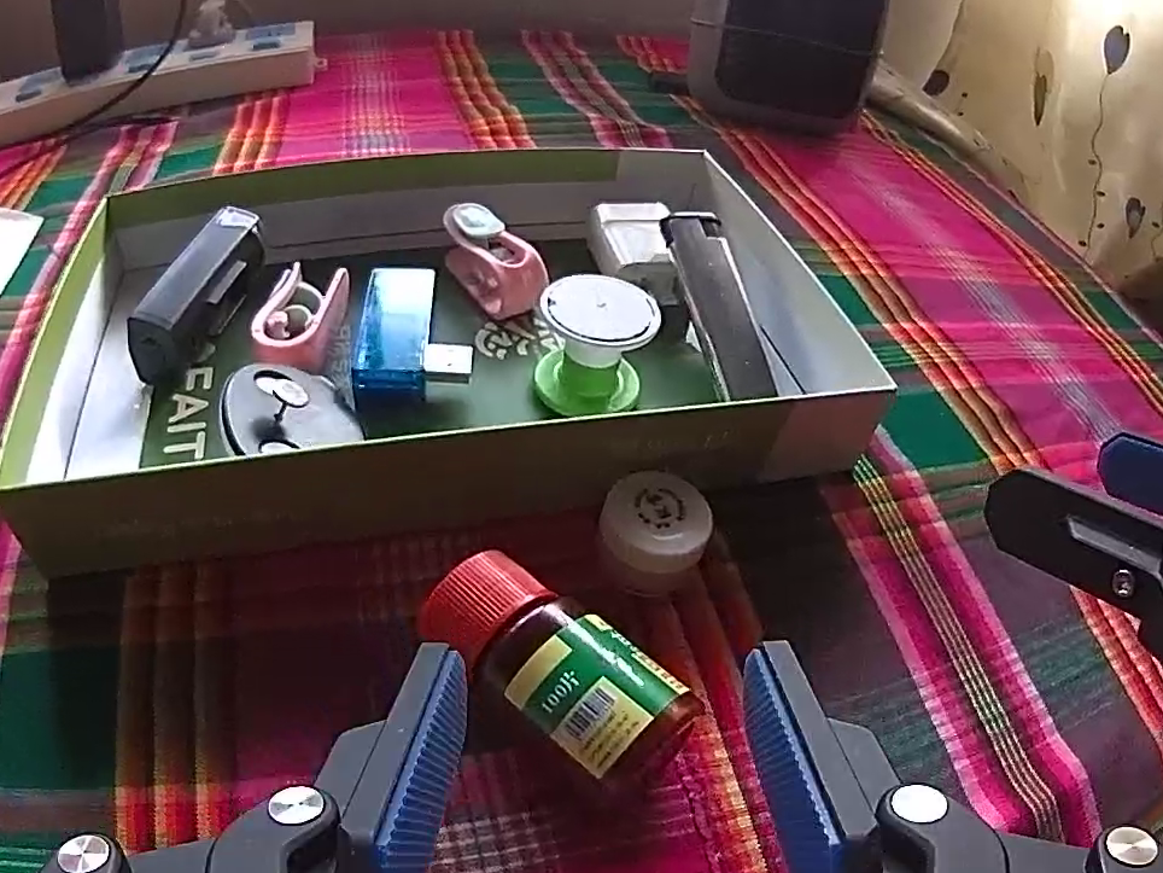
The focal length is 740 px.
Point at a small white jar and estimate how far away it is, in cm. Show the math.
Location: (656, 529)
Opposite edges: (623, 588), (678, 477)
Apparent span = sqrt((678 - 623)**2 + (588 - 477)**2) = 124 px
Real span ~ 3.1 cm
Distance from the camera = focal length * real span / apparent span = 740 * 3.1 / 124 = 18.5 cm
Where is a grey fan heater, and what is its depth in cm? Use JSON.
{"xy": [789, 25], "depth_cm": 37.5}
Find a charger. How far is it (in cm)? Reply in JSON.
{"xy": [87, 24], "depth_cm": 31.8}
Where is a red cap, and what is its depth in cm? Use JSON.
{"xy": [485, 604], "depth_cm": 14.8}
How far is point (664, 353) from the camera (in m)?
0.250
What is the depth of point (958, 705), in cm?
17.5
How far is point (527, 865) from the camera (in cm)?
13.8
